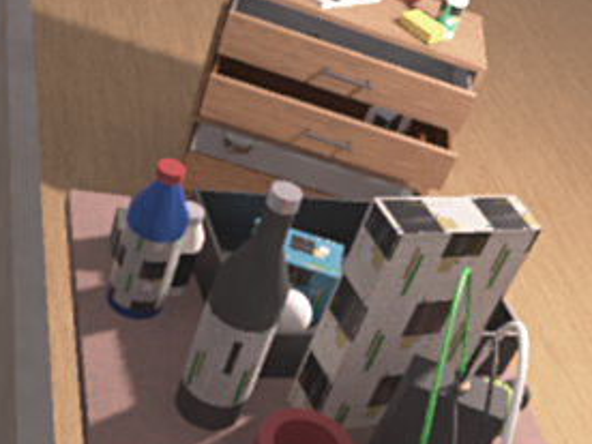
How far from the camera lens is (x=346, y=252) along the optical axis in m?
1.51

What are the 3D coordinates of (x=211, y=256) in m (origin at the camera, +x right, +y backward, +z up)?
(-0.102, -1.328, -0.042)

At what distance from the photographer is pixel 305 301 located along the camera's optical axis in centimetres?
131.6

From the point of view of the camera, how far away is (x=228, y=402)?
115.8 cm

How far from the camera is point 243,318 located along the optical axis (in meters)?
1.09

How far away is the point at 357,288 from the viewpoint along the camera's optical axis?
3.675 ft

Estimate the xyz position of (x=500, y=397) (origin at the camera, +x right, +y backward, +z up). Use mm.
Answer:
(216, -1135, -185)

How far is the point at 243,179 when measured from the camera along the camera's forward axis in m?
2.81

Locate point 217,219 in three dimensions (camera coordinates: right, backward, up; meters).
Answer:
(-0.102, -1.438, 0.002)

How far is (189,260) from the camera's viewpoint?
4.294 ft

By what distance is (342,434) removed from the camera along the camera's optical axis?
116.8 centimetres

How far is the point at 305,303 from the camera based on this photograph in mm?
1313
